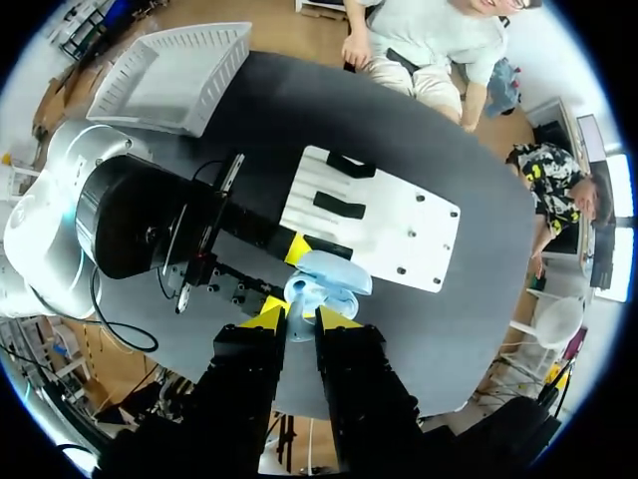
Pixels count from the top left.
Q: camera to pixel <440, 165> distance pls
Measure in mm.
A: That's 318 mm.
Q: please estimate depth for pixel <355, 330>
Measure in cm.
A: Depth: 8.5 cm.
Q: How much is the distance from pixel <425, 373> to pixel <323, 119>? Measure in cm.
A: ~53.4 cm
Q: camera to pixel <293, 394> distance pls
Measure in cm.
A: 30.8 cm, roughly.
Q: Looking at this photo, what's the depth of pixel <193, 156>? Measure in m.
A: Depth: 0.299 m.
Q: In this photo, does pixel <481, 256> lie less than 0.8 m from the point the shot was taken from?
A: Yes
